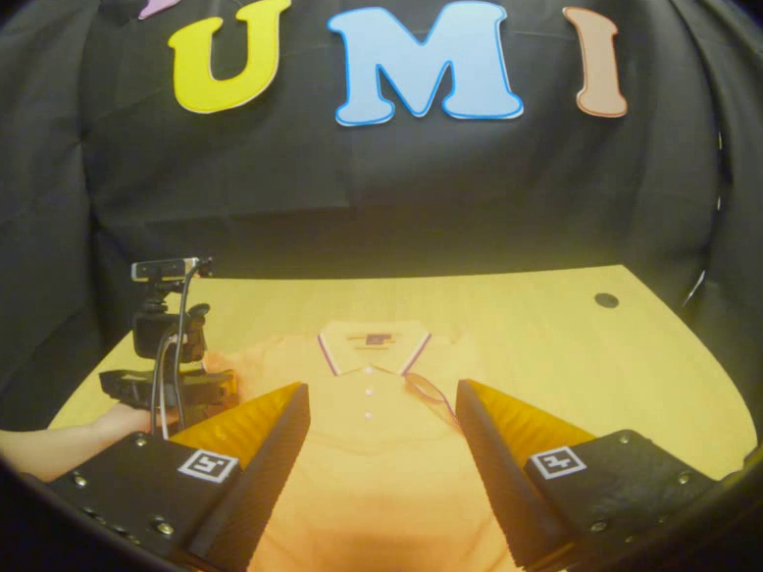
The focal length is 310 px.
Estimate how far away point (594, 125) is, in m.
0.48
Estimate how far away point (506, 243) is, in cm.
62.1
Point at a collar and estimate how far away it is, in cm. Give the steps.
Location: (382, 345)
Endpoints: (321, 347), (424, 347)
Span in the image = 424 - 321 = 103 px
True span ≈ 16.0 cm
Depth = focal length * true span / span in the image = 310 * 16.0 / 103 = 48.2 cm
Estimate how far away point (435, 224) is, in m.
0.61
